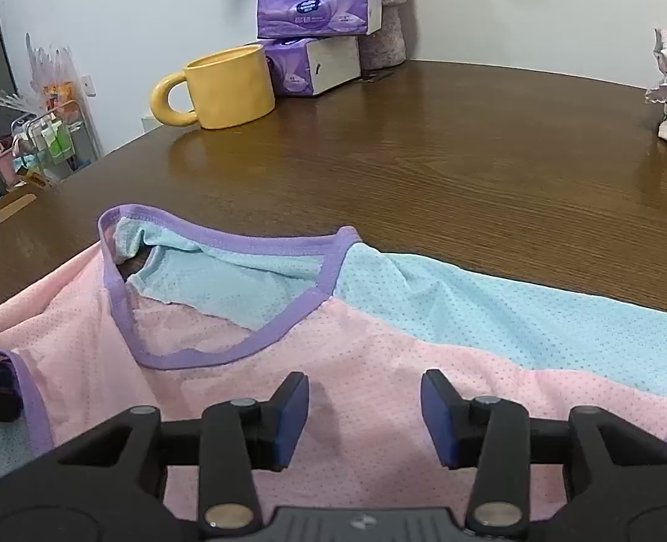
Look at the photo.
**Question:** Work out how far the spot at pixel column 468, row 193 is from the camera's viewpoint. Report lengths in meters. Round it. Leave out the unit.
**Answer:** 0.29

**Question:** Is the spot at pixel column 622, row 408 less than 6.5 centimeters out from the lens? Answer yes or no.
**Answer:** no

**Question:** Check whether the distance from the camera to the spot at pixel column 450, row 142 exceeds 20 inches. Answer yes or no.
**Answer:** no

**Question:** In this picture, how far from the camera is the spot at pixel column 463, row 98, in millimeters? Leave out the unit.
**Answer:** 457

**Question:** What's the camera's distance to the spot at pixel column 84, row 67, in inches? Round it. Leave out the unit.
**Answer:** 55

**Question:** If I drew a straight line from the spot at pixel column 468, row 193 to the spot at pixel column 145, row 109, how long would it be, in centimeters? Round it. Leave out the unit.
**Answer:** 127

